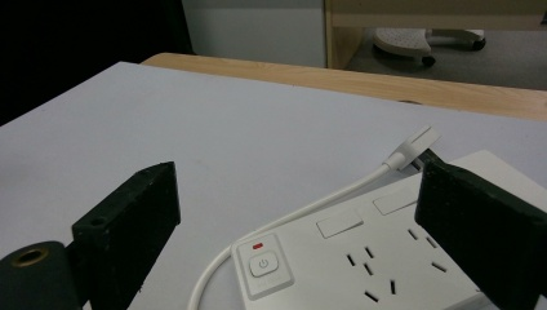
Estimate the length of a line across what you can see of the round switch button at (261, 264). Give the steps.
True size ≈ 1.7 cm
Opposite edges: (251, 269), (276, 259)
Apparent size = √((276 - 251)² + (269 - 259)²) = 27 px
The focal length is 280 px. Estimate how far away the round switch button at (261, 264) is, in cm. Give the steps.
Distance from the camera = focal length × true size / apparent size = 280 × 1.7 / 27 = 17.6 cm
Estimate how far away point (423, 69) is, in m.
1.50
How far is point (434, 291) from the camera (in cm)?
15.1
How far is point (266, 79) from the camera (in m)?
0.46
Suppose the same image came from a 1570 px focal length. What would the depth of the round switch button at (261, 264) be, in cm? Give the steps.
Distance from the camera = focal length × true size / apparent size = 1570 × 1.7 / 27 = 98.9 cm
